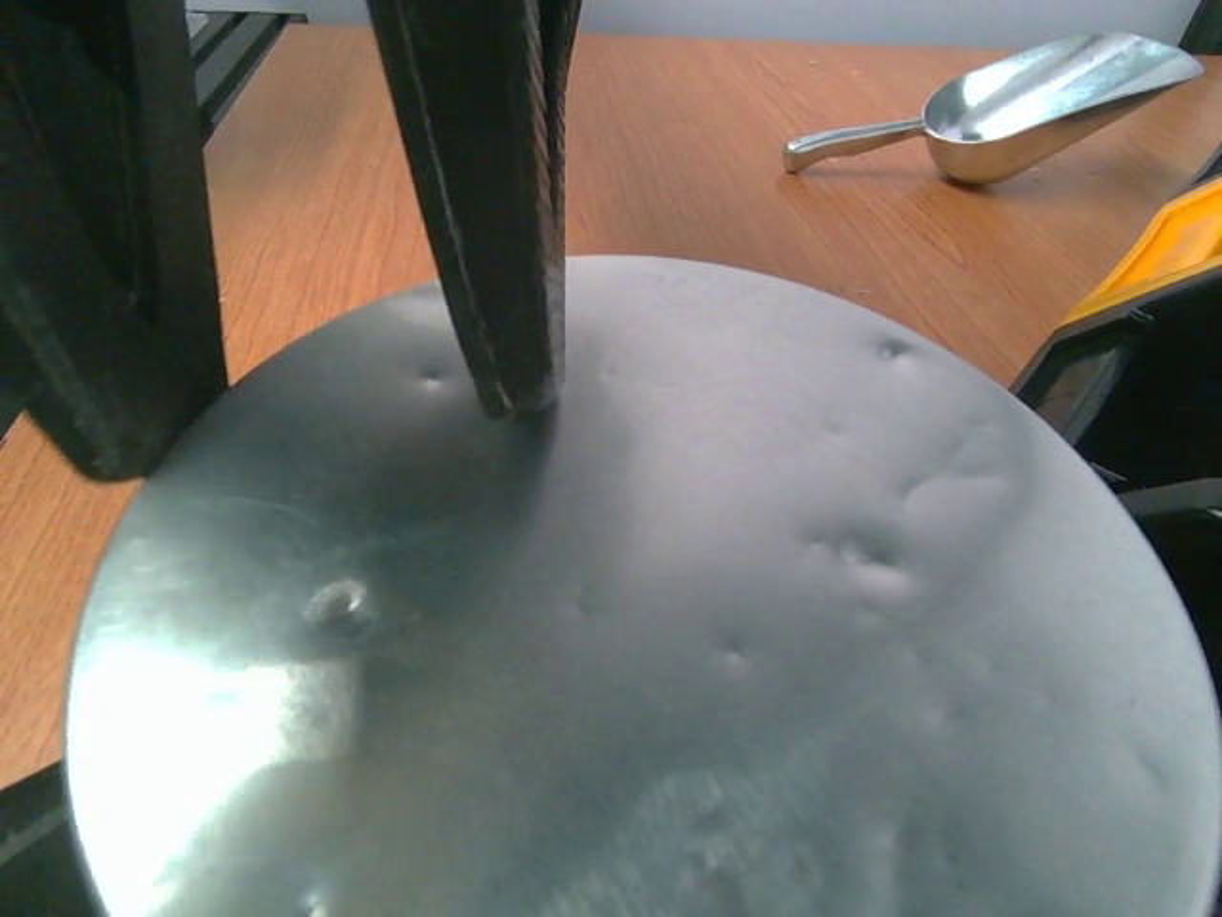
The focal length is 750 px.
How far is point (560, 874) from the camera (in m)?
0.043
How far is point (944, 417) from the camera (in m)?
0.070
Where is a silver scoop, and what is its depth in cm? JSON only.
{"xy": [1012, 113], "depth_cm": 34.6}
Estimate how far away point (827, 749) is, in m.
0.049
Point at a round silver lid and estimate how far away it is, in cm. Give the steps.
Location: (783, 629)
Opposite edges: (94, 587), (1171, 587)
Size in the image = 1171 − 94 = 1077 px
Real size ≈ 8.2 cm
Depth = focal length × real size / size in the image = 750 × 8.2 / 1077 = 5.7 cm
